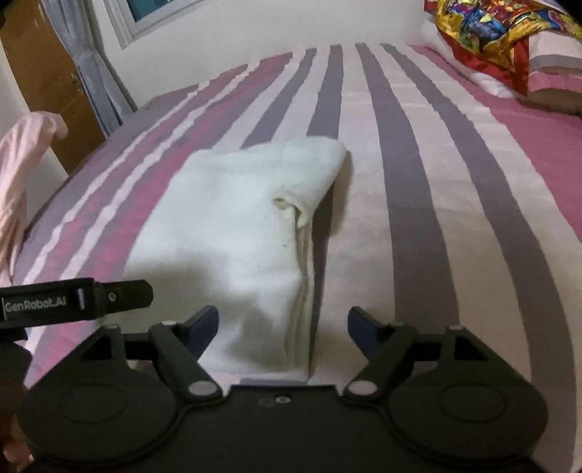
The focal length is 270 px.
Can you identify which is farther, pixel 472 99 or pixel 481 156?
pixel 472 99

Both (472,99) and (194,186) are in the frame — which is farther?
(472,99)

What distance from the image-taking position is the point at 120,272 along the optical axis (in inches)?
10.87

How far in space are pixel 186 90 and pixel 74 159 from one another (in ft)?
4.155

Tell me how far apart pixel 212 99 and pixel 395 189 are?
67.5cm

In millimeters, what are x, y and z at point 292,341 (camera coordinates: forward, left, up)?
(163, -5, -60)

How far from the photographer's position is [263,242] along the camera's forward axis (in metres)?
0.207

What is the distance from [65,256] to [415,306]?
51.1cm

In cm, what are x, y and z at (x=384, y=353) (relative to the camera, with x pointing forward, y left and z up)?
(7.2, -3.0, -3.2)

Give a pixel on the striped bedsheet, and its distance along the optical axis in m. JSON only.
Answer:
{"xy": [418, 181], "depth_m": 0.247}

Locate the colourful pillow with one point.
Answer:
(487, 32)

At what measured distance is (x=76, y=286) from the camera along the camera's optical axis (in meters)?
0.101

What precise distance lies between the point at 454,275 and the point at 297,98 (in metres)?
0.474

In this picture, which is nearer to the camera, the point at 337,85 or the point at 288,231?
the point at 288,231

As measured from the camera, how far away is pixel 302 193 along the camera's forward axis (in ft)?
0.682

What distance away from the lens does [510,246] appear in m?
0.172

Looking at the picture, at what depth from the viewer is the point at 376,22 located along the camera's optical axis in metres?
0.771

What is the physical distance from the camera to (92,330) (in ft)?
0.742

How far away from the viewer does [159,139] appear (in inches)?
22.95
